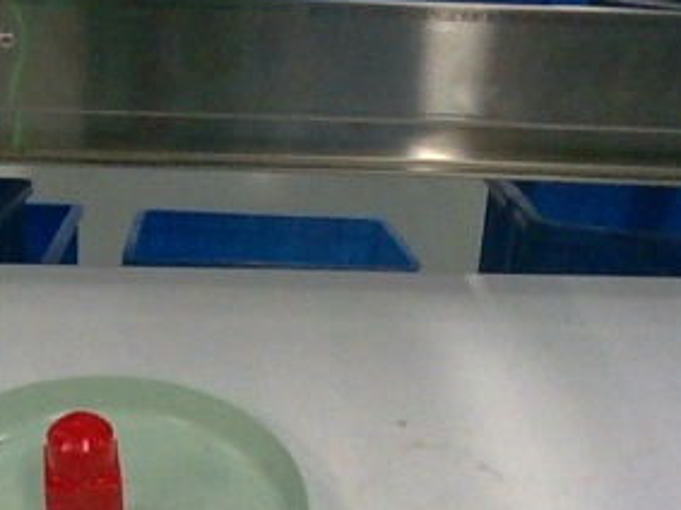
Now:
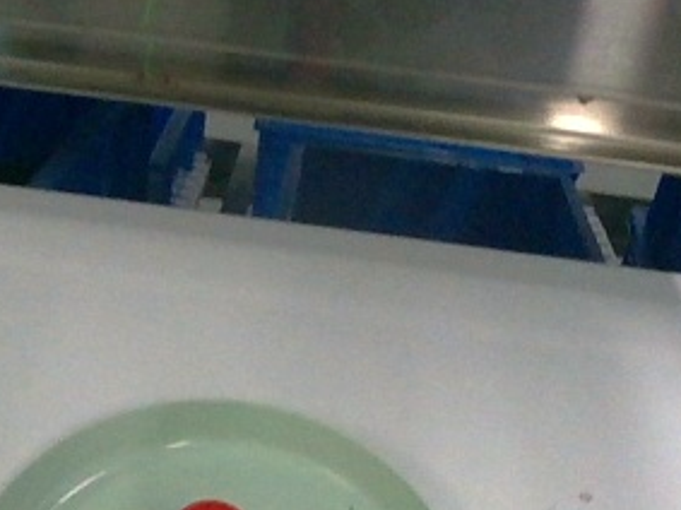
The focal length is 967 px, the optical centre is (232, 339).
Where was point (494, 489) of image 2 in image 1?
[327, 426]
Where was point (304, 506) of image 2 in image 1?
[166, 450]
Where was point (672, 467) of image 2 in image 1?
[473, 399]
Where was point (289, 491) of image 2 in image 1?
[153, 441]
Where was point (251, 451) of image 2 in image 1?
[118, 416]
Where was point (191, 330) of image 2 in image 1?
[62, 345]
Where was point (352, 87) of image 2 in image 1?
[174, 132]
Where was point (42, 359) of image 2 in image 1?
out of view
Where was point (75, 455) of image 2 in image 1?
out of view
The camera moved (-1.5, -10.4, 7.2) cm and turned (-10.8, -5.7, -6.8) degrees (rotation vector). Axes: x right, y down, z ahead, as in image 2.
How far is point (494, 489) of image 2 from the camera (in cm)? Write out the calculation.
In image 1: (327, 426)
Lens distortion: small
Corrected for the turn = (327, 426) rotated by (10.8, 5.7, 6.8) degrees = (425, 260)
Shift in y = 260 - 489 = -229 px
Pixels from centre = 260 - 339 = -79 px
Depth = (focal length × move down - pixels from centre × move ahead) / shift = (967 × (-10.4) - (-79) × 7.2) / (-229) = (-10056.8 - (-568.8)) / (-229) = -9488 / (-229) = 41.4 cm
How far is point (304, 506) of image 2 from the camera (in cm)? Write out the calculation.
In image 1: (166, 450)
Lens distortion: small
Corrected for the turn = (166, 450) rotated by (10.8, 5.7, 6.8) degrees = (261, 265)
Shift in y = 265 - 506 = -241 px
Pixels from centre = 265 - 339 = -74 px
Depth = (focal length × move down - pixels from centre × move ahead) / shift = (967 × (-10.4) - (-74) × 7.2) / (-241) = (-10056.8 - (-532.8)) / (-241) = -9524 / (-241) = 39.5 cm
